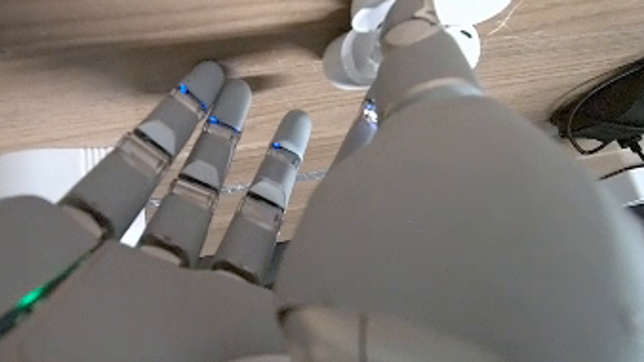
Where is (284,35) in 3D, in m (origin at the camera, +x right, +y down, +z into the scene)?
(-0.016, -0.054, 0.170)

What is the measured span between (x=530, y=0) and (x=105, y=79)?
183 mm

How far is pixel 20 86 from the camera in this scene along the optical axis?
0.148 meters

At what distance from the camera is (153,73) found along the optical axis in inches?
6.52

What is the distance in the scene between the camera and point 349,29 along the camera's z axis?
17.9 centimetres

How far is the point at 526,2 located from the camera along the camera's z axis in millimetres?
200

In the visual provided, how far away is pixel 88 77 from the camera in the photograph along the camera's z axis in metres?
0.156

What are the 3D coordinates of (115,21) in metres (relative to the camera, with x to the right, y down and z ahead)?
(-0.071, -0.050, 0.135)

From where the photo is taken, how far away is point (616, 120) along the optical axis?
32.0cm

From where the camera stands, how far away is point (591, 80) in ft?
1.030

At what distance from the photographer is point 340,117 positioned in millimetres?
258

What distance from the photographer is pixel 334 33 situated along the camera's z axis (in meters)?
0.179

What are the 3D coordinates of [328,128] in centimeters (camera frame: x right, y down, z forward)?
(0.2, -3.1, 26.9)
